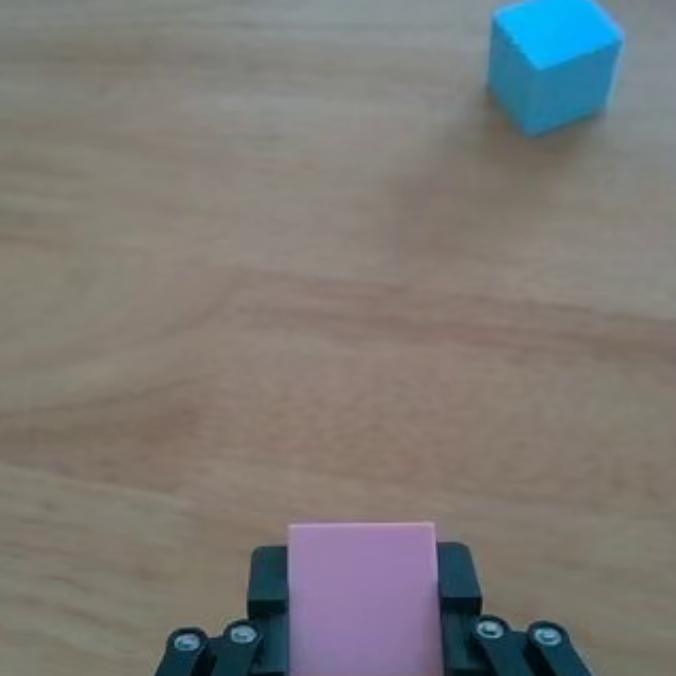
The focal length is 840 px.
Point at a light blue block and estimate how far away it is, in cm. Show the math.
Position in the image: (555, 56)
Opposite edges: (488, 81), (623, 36)
Apparent size = √((623 - 488)² + (81 - 36)²) = 142 px
True size ≈ 4.6 cm
Depth = focal length × true size / apparent size = 840 × 4.6 / 142 = 27.2 cm
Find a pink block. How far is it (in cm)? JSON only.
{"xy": [362, 598], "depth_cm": 16.1}
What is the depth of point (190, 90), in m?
0.307
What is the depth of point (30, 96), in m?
0.315
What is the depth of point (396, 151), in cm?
28.2
